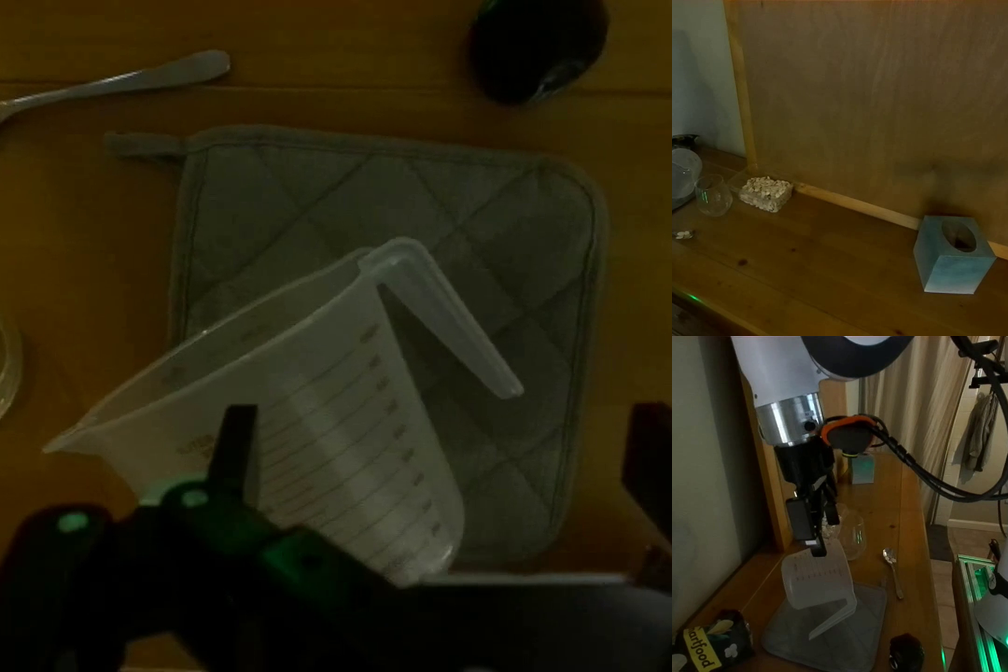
Measured from the camera, the spoon at <90, 89> is thirty-three centimetres away.
Between the gray pot holder at <333, 200> and the translucent jug at <333, 411>, the greater distance from the camera belongs to the gray pot holder.
The spot at <586, 469> is at a depth of thirty-six centimetres.
Looking at the spot at <570, 541> and the spot at <19, 538>, the one further back is the spot at <570, 541>.
A straight line from the spot at <570, 541> to the gray pot holder at <333, 200> would be twenty-one centimetres long.
The camera depth at the spot at <350, 254> is thirty-three centimetres.
The actual distance between the translucent jug at <333, 411> and the spoon at <90, 89> is close to twenty-one centimetres.
